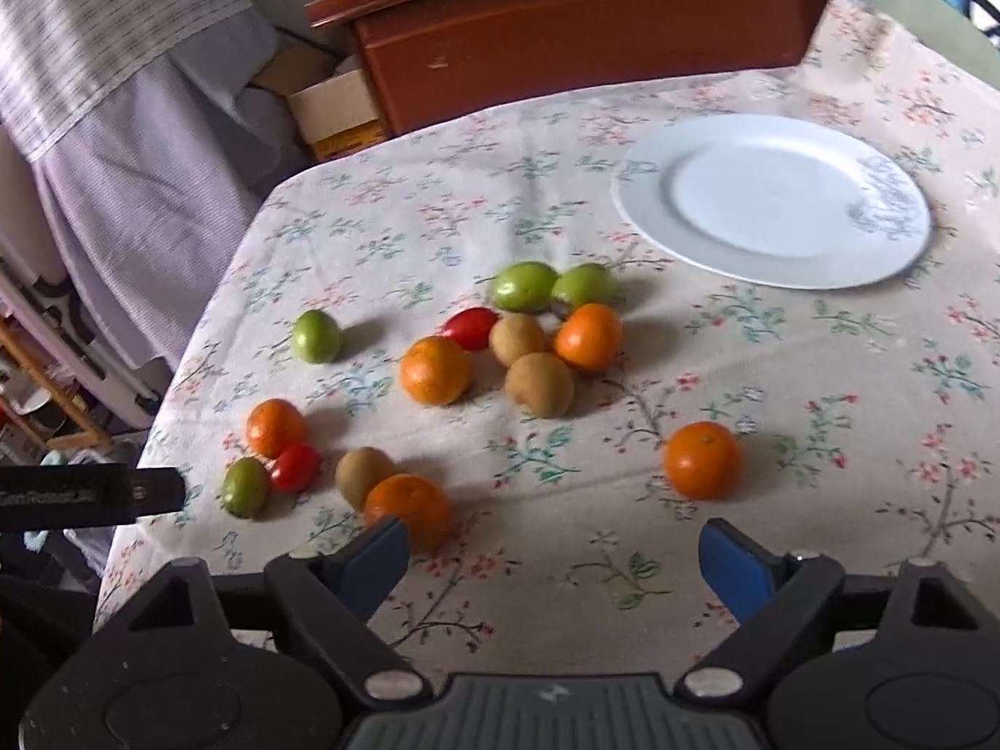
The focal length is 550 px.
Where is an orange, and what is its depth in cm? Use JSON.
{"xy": [704, 455], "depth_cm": 18.7}
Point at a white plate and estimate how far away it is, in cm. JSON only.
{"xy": [752, 198], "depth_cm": 31.1}
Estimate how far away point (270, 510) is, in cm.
23.4
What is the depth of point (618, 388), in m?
0.244
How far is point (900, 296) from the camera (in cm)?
24.5
